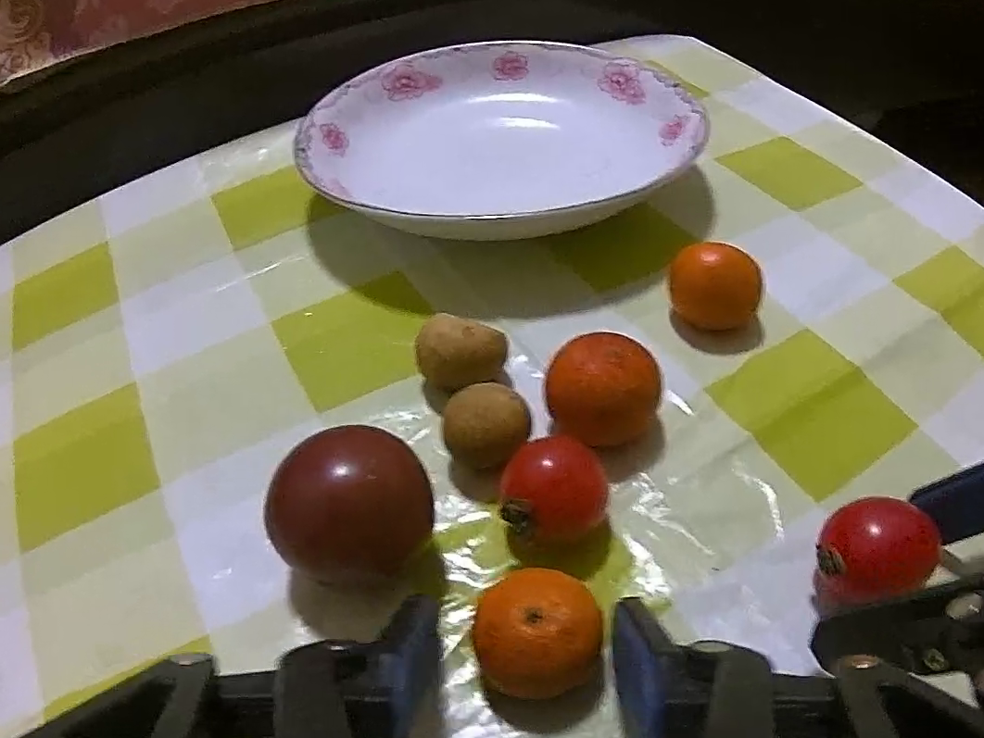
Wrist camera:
<question>how wide the small red tomato @ 554,488 is in cm?</question>
<answer>about 2.8 cm</answer>
<question>Tell me the width of the small orange in the real world. Give it in cm.</question>
<answer>about 3.0 cm</answer>
<question>Camera distance of the dark tomato @ 348,505 in cm?</question>
<answer>about 15.3 cm</answer>
<question>How wide do my fingers need to spread to hold the dark tomato @ 348,505 in cm?</question>
<answer>about 4.1 cm</answer>
<question>Which object has the greater depth, the small red tomato @ 554,488 or the green-checked plastic cloth?</question>
<answer>the green-checked plastic cloth</answer>
<question>If I drew a straight line from the dark tomato @ 348,505 to the white flowered plate @ 334,139, how long would it be in cm?</question>
<answer>about 21.9 cm</answer>
